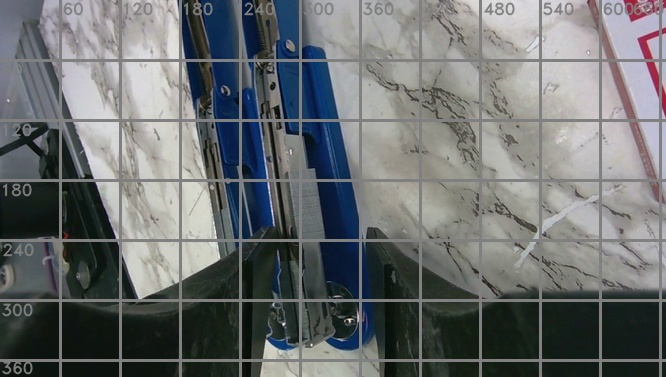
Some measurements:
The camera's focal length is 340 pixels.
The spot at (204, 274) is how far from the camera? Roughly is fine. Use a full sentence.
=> From where the picture was taken, the spot at (204, 274) is about 9 cm away.
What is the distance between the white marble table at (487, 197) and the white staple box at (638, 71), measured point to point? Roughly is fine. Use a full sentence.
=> Taking depth into account, the white marble table at (487, 197) and the white staple box at (638, 71) are 6 cm apart.
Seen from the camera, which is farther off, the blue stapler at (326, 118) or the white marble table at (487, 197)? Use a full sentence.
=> Ranking the blue stapler at (326, 118) and the white marble table at (487, 197) by depth, the farther comes out as the blue stapler.
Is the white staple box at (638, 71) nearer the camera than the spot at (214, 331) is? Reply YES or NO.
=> NO
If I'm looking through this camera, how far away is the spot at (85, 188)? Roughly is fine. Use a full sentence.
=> From the lens, the spot at (85, 188) is about 38 cm away.
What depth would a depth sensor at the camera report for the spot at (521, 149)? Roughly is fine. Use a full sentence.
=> Relative to the camera, the spot at (521, 149) sits at a depth of 12 cm.
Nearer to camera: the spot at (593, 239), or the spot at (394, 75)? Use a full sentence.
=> Weighing the spot at (593, 239) against the spot at (394, 75) for camera distance, the nearer is the spot at (593, 239).
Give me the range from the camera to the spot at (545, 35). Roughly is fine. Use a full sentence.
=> The camera sees the spot at (545, 35) at a depth of 12 cm.
